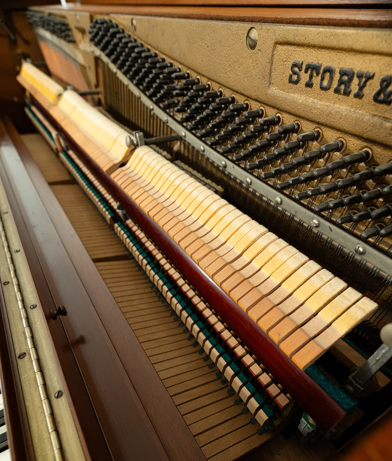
### From the metal rod @ (162, 139), how far is the spot at (156, 386) in mm? Leave out the unit.
430

### From the spot at (249, 204), how far is the spot at (114, 22) in mm? Leave out the unit.
500

### Does the metal rod @ (162, 139) lie beyond 300 millimetres of the camera?
yes

### The spot at (291, 378) or the spot at (156, 386): which one is farther away from the camera?
spot at (156, 386)

### In this image, which is closer: the spot at (114, 22) or the spot at (249, 204)?
spot at (249, 204)

